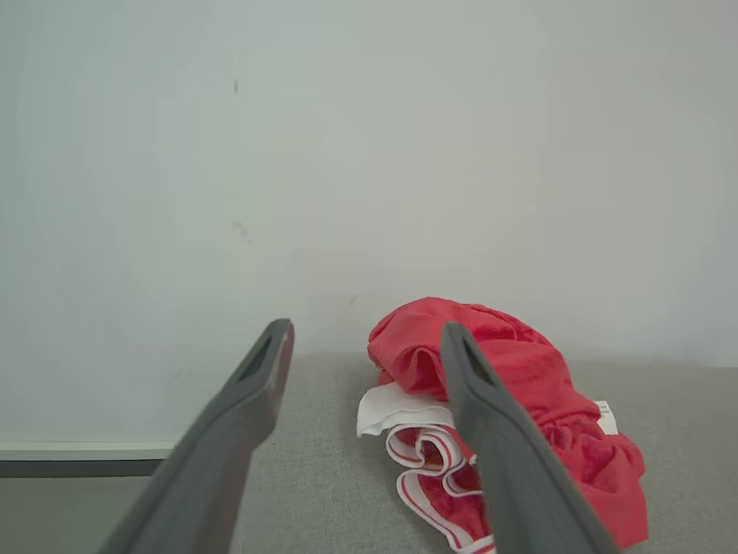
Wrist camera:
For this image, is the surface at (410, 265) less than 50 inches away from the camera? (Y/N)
Y
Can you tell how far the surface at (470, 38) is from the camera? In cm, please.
45.3 centimeters
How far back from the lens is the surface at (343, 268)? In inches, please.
21.2 inches
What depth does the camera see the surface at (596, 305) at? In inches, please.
26.4 inches
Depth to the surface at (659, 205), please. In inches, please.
23.8 inches
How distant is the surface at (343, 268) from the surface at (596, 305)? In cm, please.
47.8 centimeters
